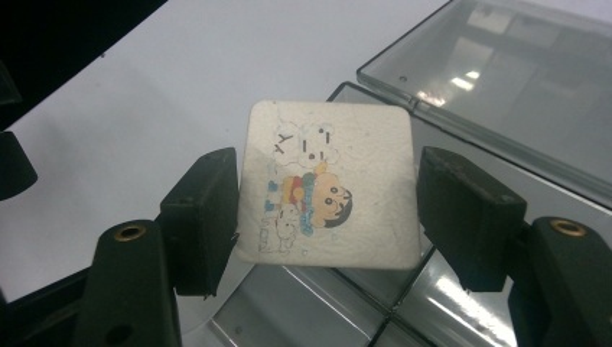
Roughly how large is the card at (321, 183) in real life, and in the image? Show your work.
Real size ≈ 5.0 cm
Edges: (242, 180), (415, 188)
Size in the image = √((415 − 242)² + (188 − 180)²) = 173 px
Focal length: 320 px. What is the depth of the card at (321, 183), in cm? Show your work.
Depth = focal length × real size / size in the image = 320 × 5.0 / 173 = 9.2 cm
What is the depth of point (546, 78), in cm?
16.0
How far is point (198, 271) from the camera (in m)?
0.07
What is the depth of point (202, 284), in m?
0.07
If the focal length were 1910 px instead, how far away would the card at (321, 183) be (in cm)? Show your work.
Depth = focal length × real size / size in the image = 1910 × 5.0 / 173 = 55.2 cm
